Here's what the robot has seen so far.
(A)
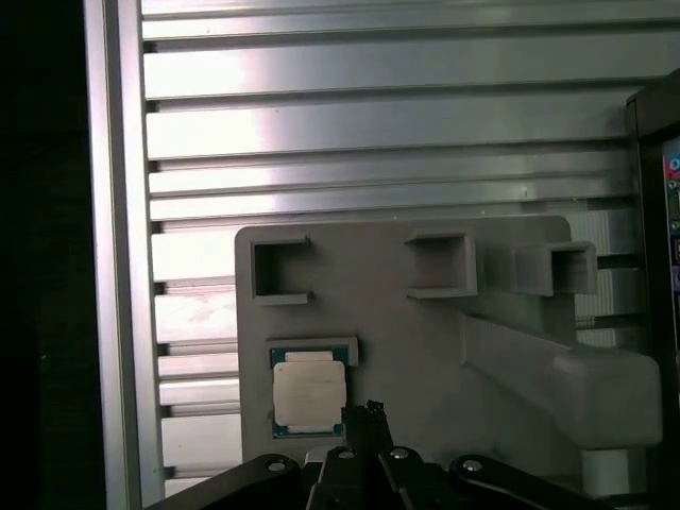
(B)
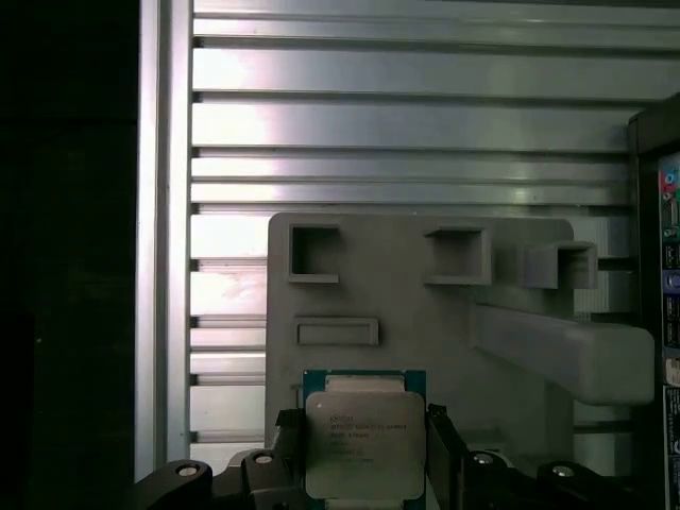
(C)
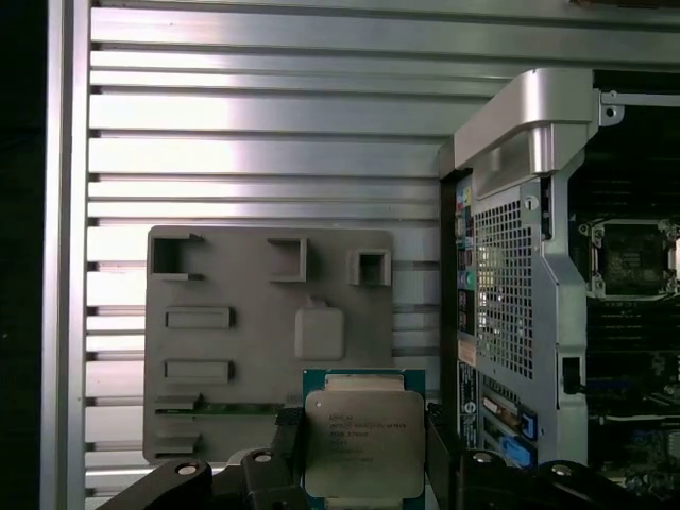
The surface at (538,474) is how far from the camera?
The camera is 10.8 centimeters from the surface at (538,474).
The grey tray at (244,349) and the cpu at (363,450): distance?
Around 24.3 centimeters.
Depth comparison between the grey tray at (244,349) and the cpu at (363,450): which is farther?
the grey tray
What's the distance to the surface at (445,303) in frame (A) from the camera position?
27.0 centimeters.
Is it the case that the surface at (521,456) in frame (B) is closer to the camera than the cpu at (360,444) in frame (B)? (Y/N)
N
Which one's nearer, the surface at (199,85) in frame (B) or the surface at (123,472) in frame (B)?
The surface at (199,85) in frame (B), it seems.
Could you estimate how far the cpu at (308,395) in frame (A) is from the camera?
Maybe 25.1 centimeters.
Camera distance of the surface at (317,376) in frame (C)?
Maybe 16.3 centimeters.
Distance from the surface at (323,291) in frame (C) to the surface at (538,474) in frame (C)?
Estimated: 28.1 centimeters.
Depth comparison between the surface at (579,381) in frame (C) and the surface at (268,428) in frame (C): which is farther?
Farther: the surface at (268,428) in frame (C)
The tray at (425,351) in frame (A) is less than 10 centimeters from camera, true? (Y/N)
N
